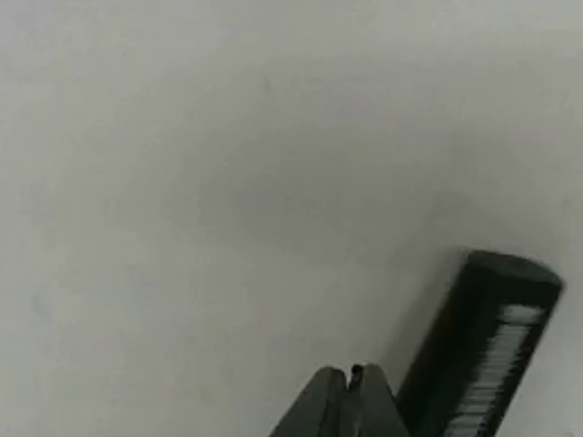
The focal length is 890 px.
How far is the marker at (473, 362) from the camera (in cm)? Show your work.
Real span ≈ 2.0 cm
Endpoints: (424, 339), (518, 384)
Apparent span = √((518 - 424)² + (384 - 339)²) = 104 px
Distance from the camera = focal length × real span / apparent span = 890 × 2.0 / 104 = 17.1 cm
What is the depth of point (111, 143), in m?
0.185
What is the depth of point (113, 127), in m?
0.184
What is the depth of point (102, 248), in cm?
19.3
